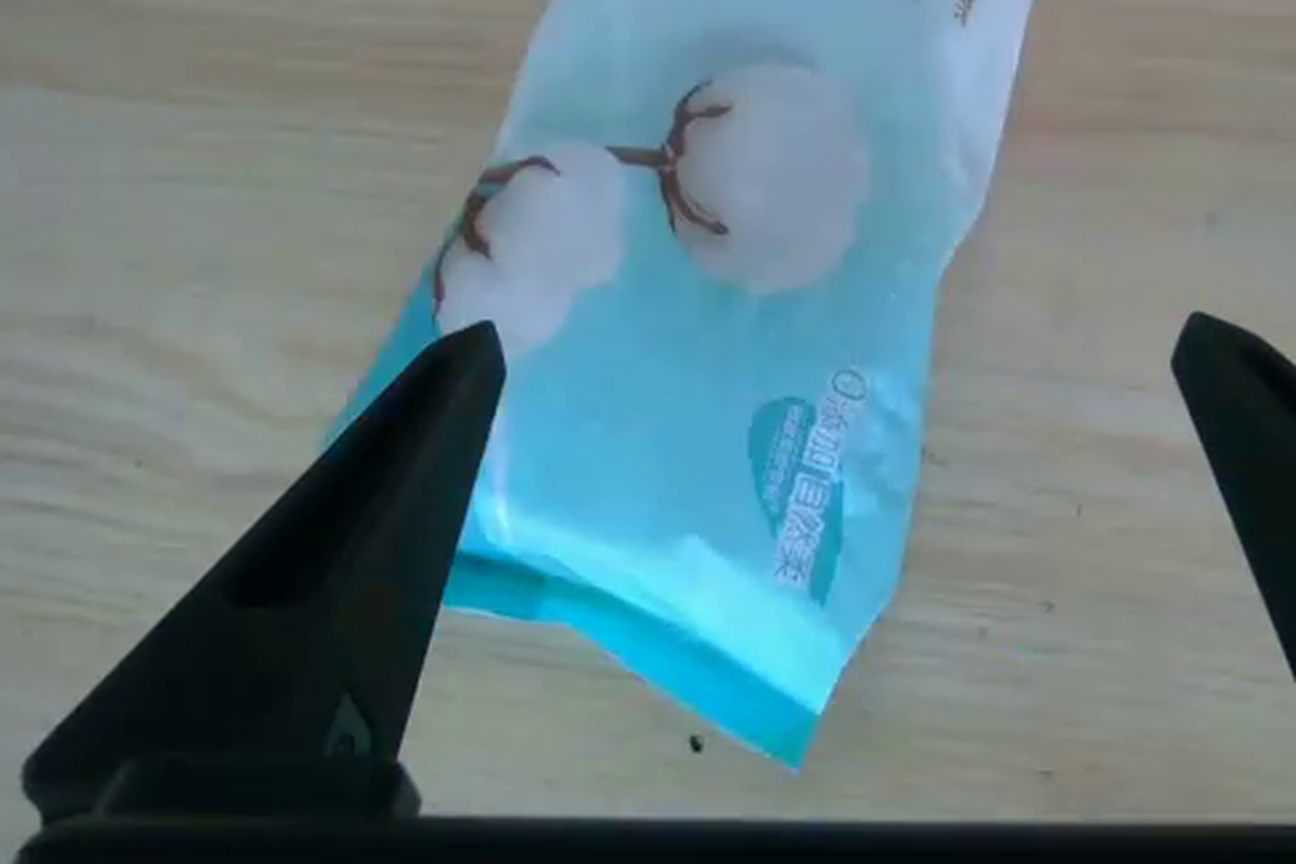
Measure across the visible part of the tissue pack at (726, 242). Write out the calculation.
True size ≈ 11.1 cm
Endpoints: (499, 136), (931, 338)
Apparent size = √((931 − 499)² + (338 − 136)²) = 477 px
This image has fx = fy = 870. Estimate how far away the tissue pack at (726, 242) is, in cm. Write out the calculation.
Distance = focal length × true size / apparent size = 870 × 11.1 / 477 = 20.2 cm
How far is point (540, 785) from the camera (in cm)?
20.4
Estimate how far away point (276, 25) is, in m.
0.28
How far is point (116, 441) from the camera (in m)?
0.23
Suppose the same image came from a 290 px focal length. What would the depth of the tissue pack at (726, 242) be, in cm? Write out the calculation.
Distance = focal length × true size / apparent size = 290 × 11.1 / 477 = 6.7 cm
